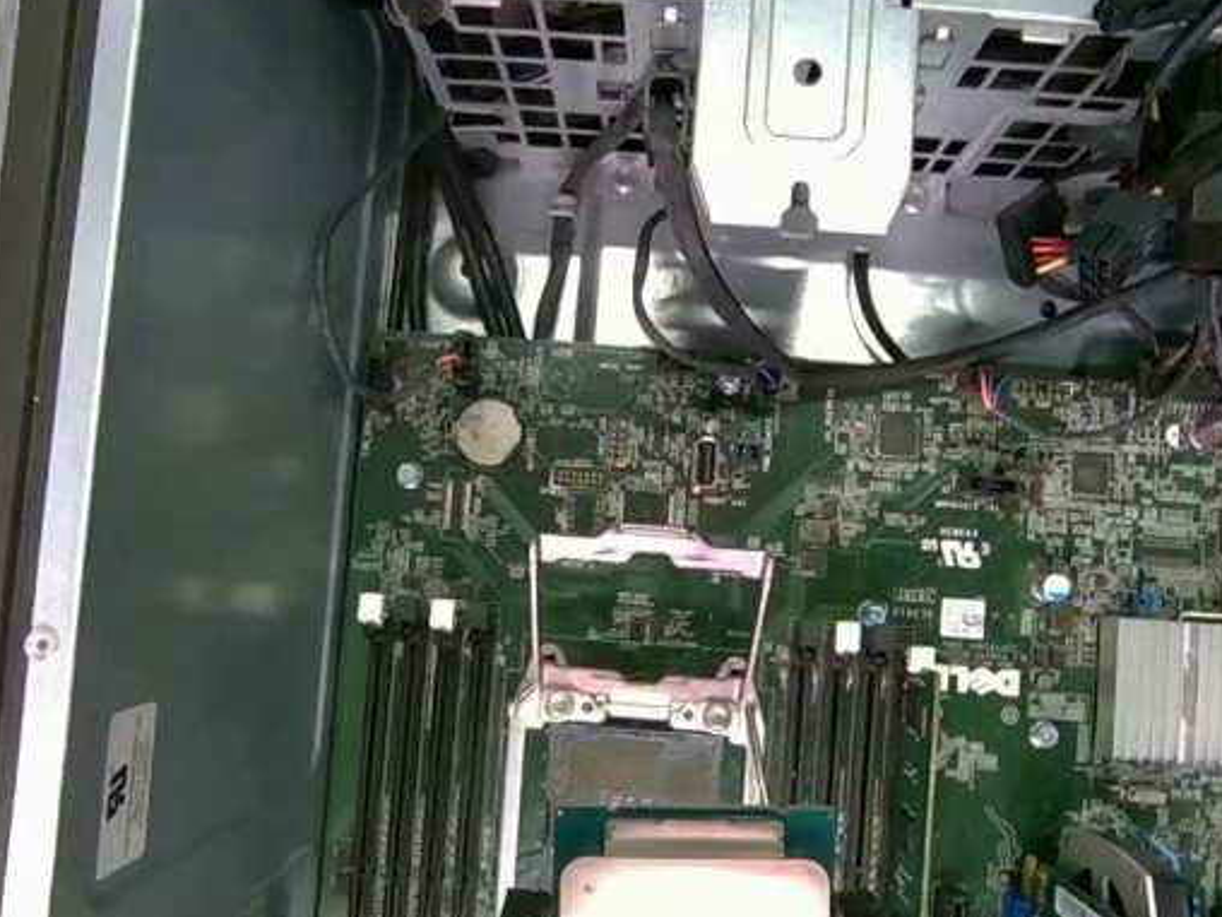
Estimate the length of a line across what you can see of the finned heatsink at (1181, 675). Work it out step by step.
Actual size ≈ 4.3 cm
Edge pixels: (1178, 769), (1184, 620)
Size in pixels = √((1184 − 1178)² + (769 − 620)²) = 149 px
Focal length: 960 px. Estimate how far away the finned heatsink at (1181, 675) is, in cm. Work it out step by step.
Depth = focal length × actual size ÷ size in pixels = 960 × 4.3 ÷ 149 = 27.7 cm
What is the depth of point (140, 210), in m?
0.15
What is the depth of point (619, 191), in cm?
30.5
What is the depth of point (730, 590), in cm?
28.5
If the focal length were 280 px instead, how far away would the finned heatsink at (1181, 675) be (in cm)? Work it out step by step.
Depth = focal length × actual size ÷ size in pixels = 280 × 4.3 ÷ 149 = 8.1 cm
